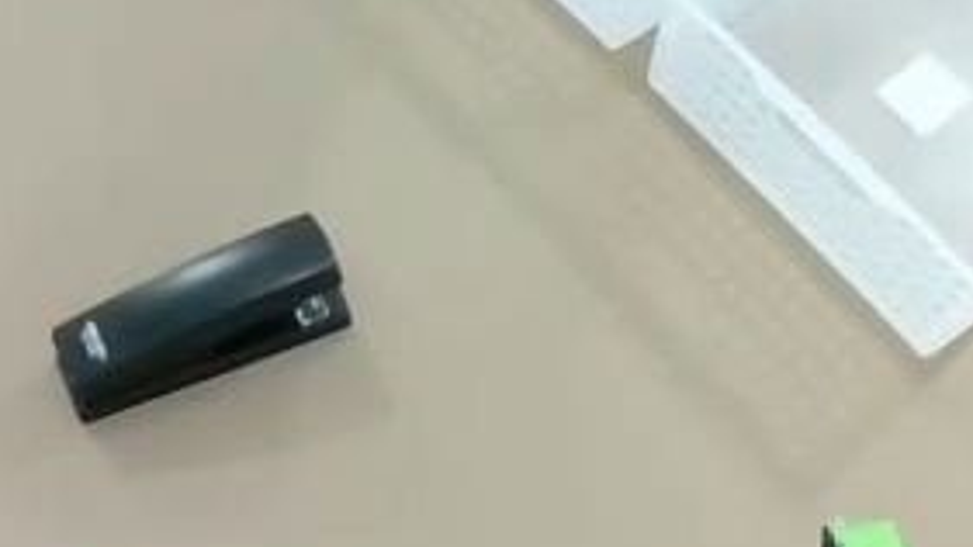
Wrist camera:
Prompt: Give me the longest visible dimension of the black stapler at <202, 316>.
Response: My estimate is 11.4 centimeters.

Prompt: Range to the black stapler at <202, 316>?
Response: Approximately 47.7 centimeters.

